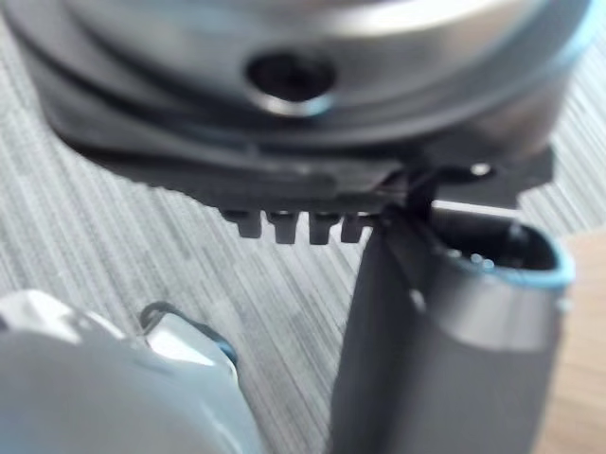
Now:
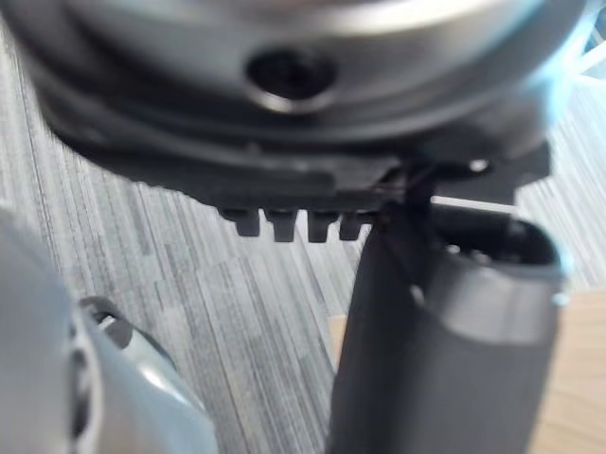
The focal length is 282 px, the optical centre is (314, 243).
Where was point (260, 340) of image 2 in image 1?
[301, 316]
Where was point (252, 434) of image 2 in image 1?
[309, 395]
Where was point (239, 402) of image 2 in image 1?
[293, 370]
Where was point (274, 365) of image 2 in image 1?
[317, 335]
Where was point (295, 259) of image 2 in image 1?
hidden
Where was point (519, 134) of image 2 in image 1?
on the gripper
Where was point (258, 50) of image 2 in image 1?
on the gripper
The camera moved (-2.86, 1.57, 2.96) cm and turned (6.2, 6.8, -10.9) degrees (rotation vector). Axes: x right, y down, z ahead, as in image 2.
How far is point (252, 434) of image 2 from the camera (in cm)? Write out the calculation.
Same point in image 1: (309, 395)
Lens distortion: small
With the camera's turn undone = (309, 395) rotated by (-6.2, -6.8, 10.9) degrees = (240, 432)
Shift in x = 240 − 252 = -12 px
Pixels from centre = 240 − 314 = -74 px
Depth = (focal length × move right − pixels from centre × move ahead) ÷ shift = (282 × (-2.86) − (-74) × 2.96) ÷ (-12) = (-806.52 − (-219.04)) ÷ (-12) = -587.48 ÷ (-12) = 49.0 cm
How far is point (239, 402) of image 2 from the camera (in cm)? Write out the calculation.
Same point in image 1: (293, 370)
Lens distortion: small
With the camera's turn undone = (293, 370) rotated by (-6.2, -6.8, 10.9) degrees = (228, 402)
Shift in x = 228 − 239 = -11 px
Pixels from centre = 228 − 314 = -86 px
Depth = (focal length × move right − pixels from centre × move ahead) ÷ shift = (282 × (-2.86) − (-86) × 2.96) ÷ (-11) = (-806.52 − (-254.56)) ÷ (-11) = -551.96 ÷ (-11) = 50.2 cm
